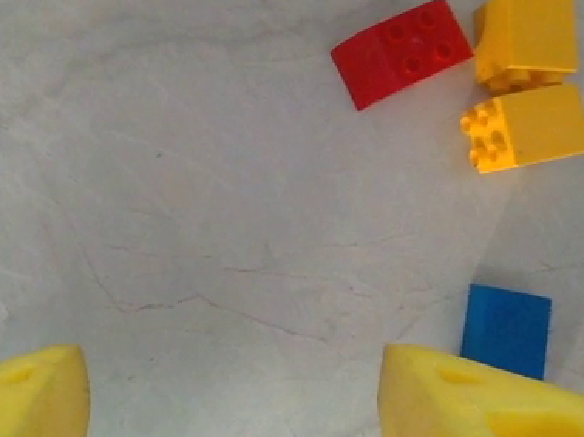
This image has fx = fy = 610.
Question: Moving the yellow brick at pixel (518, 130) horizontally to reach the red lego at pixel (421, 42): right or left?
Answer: left

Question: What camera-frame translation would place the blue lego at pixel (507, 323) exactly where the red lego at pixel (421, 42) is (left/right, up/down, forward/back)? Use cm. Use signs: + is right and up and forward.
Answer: -3.5, 12.5, 1.1

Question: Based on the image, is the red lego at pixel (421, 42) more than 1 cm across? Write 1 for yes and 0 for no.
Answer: 1

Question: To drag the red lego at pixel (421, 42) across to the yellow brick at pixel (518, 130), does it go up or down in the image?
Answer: down

